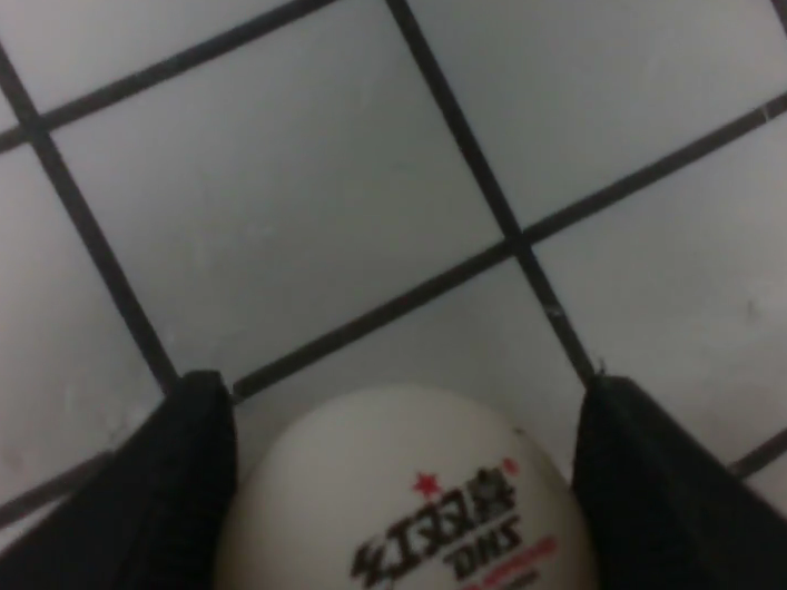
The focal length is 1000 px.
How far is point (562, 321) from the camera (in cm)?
13.1
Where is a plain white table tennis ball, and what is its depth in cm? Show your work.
Pixel: (403, 497)
Edges: (240, 488), (568, 488)
Apparent span = 568 - 240 = 328 px
Physical span ≈ 3.3 cm
Depth = focal length · physical span / apparent span = 1000 · 3.3 / 328 = 10.1 cm
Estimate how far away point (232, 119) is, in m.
0.126
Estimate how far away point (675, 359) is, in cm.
13.3
